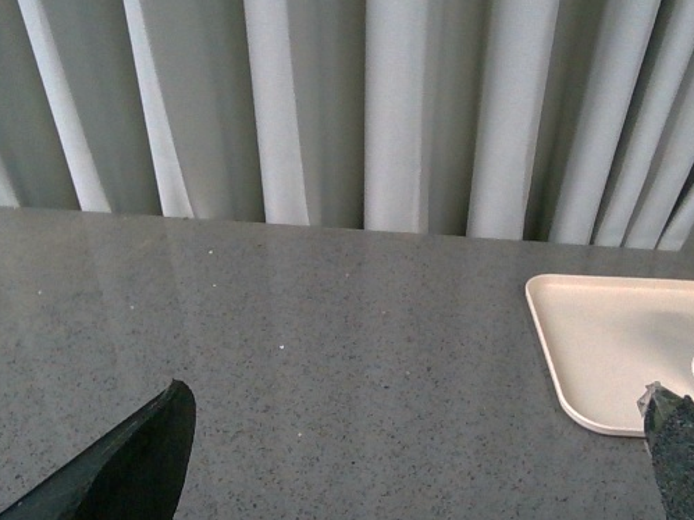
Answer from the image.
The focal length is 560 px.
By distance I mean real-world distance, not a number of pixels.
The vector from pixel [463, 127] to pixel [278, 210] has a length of 9.9 inches.
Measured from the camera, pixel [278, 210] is 28.3 inches away.
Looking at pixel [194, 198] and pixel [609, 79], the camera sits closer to pixel [609, 79].
